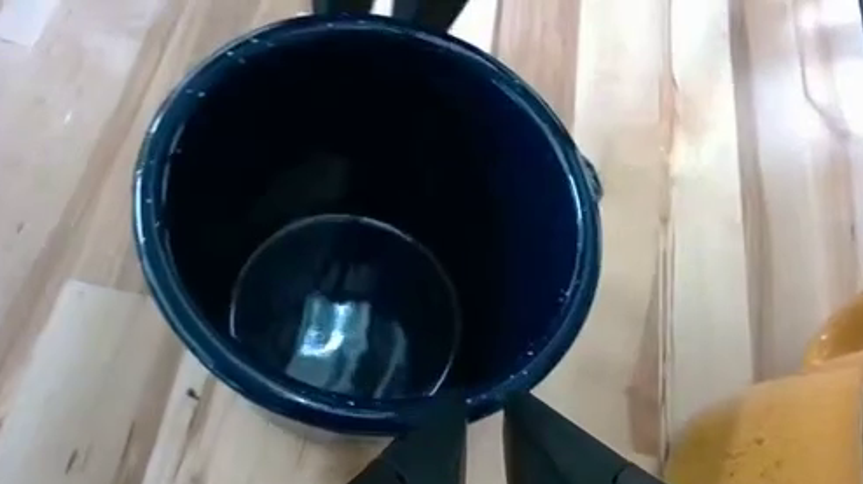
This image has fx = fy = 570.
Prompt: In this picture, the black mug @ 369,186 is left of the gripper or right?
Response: Left.

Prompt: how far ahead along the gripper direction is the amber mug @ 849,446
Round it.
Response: 2 cm.

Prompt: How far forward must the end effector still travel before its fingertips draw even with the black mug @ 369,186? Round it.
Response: 7 cm.

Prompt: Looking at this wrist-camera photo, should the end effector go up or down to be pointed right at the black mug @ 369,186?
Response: Up.

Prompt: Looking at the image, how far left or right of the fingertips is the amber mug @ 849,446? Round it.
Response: Right 9 cm.

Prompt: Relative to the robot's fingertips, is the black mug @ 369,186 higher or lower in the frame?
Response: Higher.

